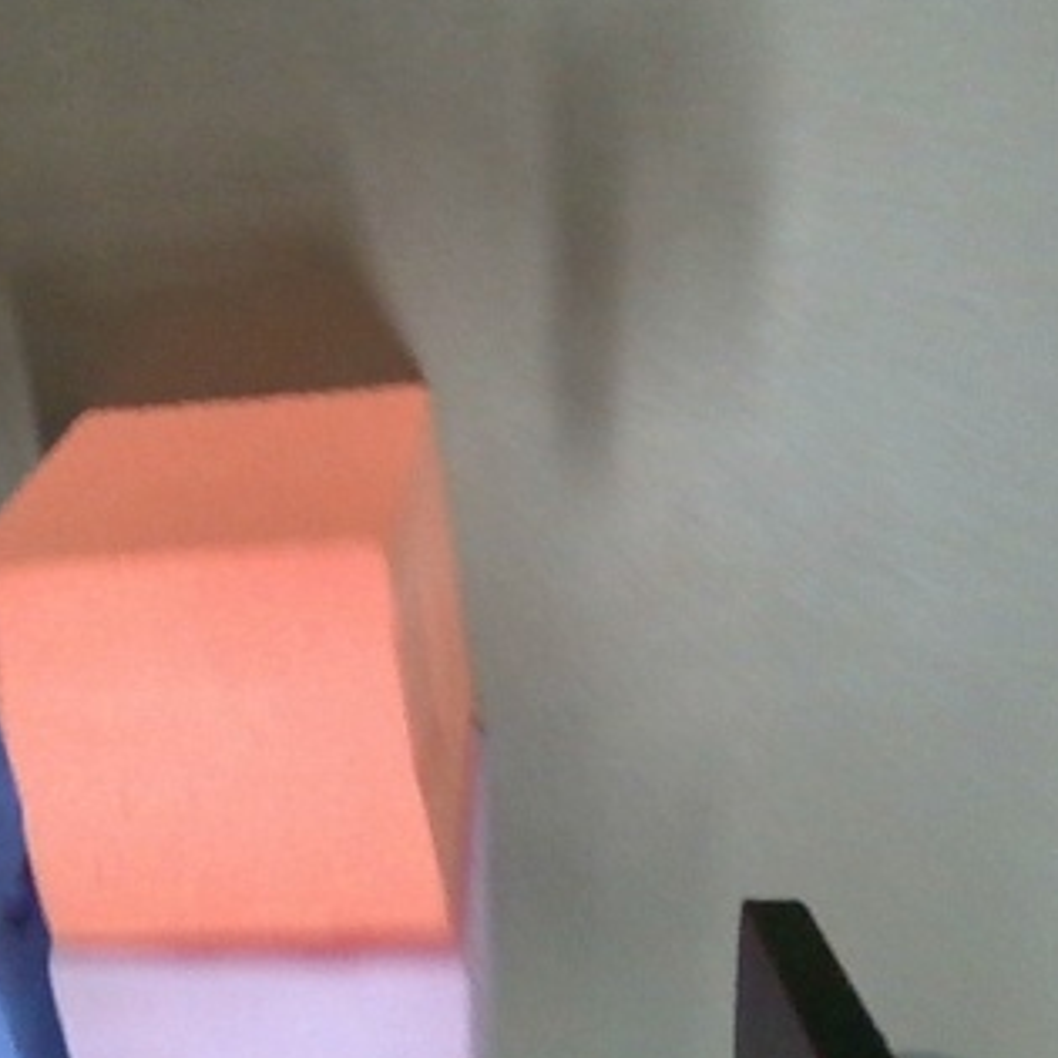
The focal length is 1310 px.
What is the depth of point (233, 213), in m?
0.203
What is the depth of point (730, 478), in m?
0.215
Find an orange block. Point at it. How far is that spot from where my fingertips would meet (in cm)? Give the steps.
Where the fingertips would meet: pixel (358, 966), depth ~ 16.4 cm
Orange block: pixel (209, 609), depth ~ 16.4 cm
Ahead = object depth - fingertip depth = 16.4 - 16.4 = 0.0 cm
Right of the fingertips ~ -1.9 cm
Down from the fingertips ~ -4.5 cm
Distance = sqrt(ahead**2 + right**2 + down**2) = sqrt(0.0**2 + (-1.9)**2 + (-4.5)**2) = 4.9 cm
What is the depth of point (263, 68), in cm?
19.4
